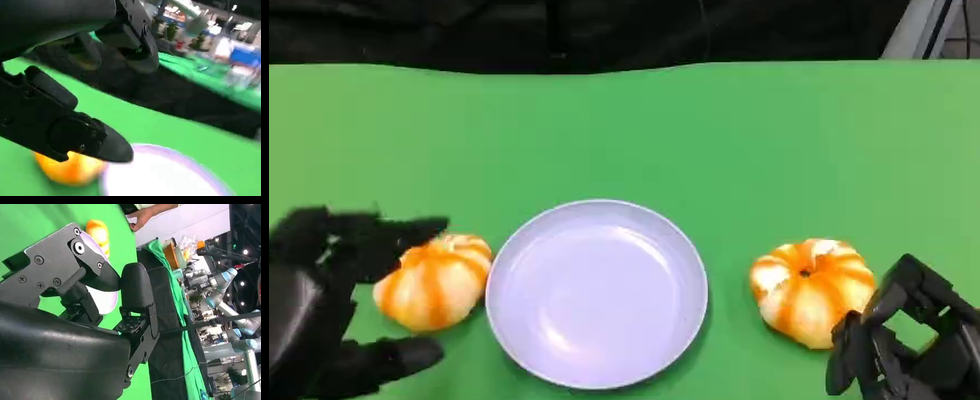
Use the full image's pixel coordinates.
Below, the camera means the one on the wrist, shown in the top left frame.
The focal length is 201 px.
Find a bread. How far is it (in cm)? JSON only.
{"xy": [69, 170], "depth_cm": 24.1}
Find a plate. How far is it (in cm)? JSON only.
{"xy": [168, 175], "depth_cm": 31.3}
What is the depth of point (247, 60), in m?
1.00
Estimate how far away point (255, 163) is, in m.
0.45
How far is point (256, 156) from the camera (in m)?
0.49
